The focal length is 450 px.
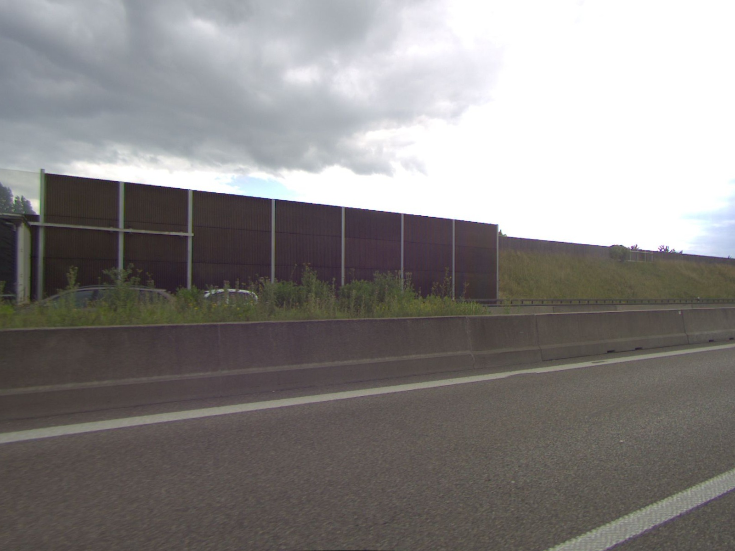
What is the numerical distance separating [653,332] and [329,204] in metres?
21.9

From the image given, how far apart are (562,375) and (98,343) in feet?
22.5

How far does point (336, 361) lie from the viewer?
265 inches

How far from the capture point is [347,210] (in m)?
31.1

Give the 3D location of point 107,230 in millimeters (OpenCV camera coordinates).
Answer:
(-13583, -2268, 23148)

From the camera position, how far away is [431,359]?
7700 mm

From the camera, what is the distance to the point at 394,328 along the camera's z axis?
7429mm

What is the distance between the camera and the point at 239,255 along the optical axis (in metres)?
26.9

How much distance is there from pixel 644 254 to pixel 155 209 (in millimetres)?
73880

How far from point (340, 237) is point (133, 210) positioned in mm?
12767

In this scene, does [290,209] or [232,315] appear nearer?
[232,315]

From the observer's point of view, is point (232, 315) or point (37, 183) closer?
point (232, 315)

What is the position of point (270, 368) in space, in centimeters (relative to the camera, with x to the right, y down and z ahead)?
(-134, 123, 614)

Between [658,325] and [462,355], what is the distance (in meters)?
6.97

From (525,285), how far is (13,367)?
4842cm

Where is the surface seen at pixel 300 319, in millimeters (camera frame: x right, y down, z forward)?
(-1004, 636, 6732)

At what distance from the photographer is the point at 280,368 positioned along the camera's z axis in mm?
6163

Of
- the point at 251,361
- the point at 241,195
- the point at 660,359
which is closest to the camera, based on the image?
the point at 251,361

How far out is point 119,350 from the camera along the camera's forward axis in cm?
521

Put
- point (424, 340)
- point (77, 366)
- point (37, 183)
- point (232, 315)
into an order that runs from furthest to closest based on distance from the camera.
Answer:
point (37, 183) → point (424, 340) → point (232, 315) → point (77, 366)

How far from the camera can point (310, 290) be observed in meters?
9.26

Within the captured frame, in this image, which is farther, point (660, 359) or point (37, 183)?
point (37, 183)

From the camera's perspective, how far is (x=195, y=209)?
25.6 metres
